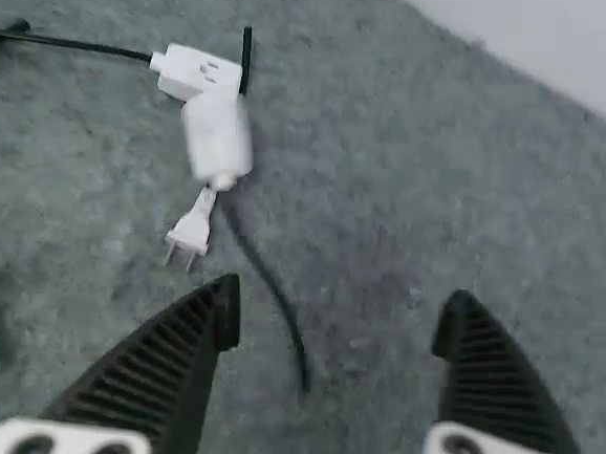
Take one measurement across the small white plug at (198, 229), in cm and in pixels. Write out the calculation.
True size ≈ 2.0 cm
Opposite edges: (182, 217), (208, 238)
Apparent size = √((208 − 182)² + (238 − 217)²) = 33 px
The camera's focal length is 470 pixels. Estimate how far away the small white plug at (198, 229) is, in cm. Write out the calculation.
Depth = focal length × true size / apparent size = 470 × 2.0 / 33 = 28.5 cm
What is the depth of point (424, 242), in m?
0.339
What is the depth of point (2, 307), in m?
0.228
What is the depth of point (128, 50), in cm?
30.3
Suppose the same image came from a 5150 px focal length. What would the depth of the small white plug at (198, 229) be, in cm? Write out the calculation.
Depth = focal length × true size / apparent size = 5150 × 2.0 / 33 = 312.1 cm
